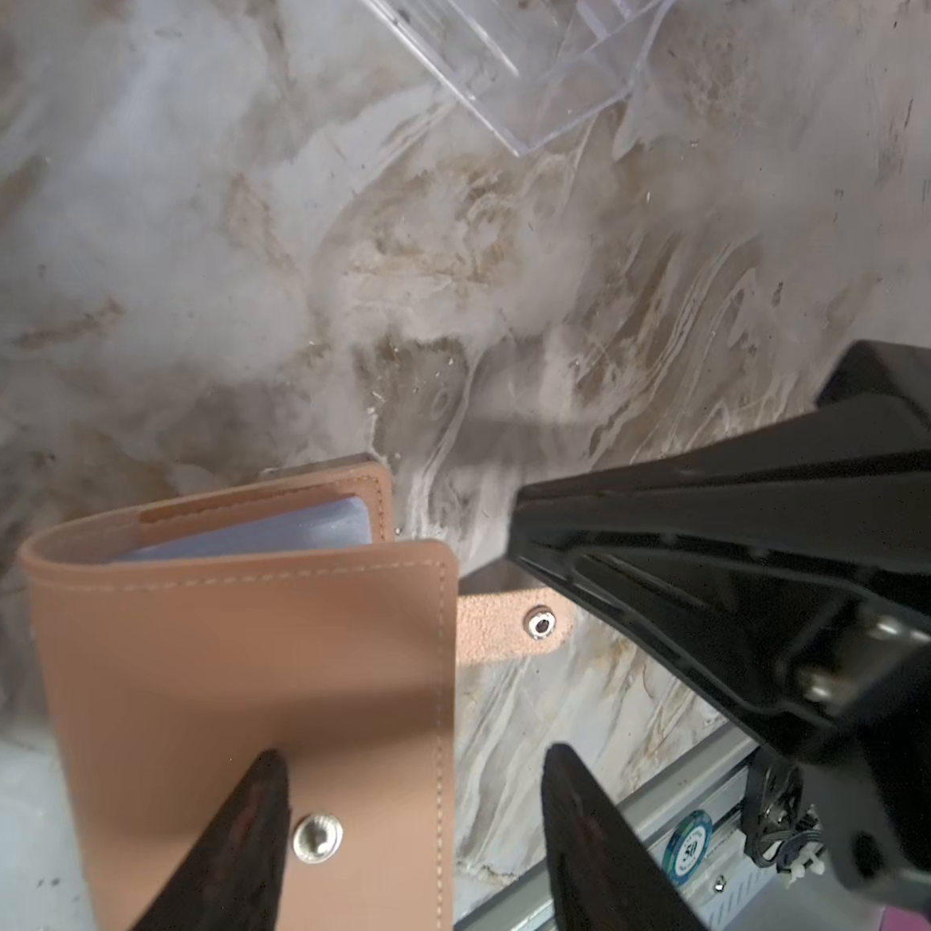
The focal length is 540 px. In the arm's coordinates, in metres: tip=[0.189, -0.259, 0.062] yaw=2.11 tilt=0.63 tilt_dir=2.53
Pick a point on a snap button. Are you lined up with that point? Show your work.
Snap button: at (317, 836)
Going straight down, the gripper lands at: (386, 761)
Error right in the picture ≈ -0.012 m
Error up in the picture ≈ -0.014 m
Picture right, in the arm's axes = (cos(yaw), sin(yaw)) = (cos(2.11), sin(2.11)) = (-0.513, 0.858)
Picture up, in the arm's axes = (-sin(yaw), cos(yaw)) = (-0.858, -0.513)
Move = error right × picture right + error up × picture up = -0.012 × (-0.513, 0.858) + (-0.014) × (-0.858, -0.513) = (0.018, -0.003) m
New position = tip + move = (0.189, -0.259) + (0.018, -0.003) = (0.207, -0.262) m
Distance to move = √(0.018² + (-0.003)²) = 0.018 m
Lined up (within 0.02 m)? 0.018 < 0.02, so yes
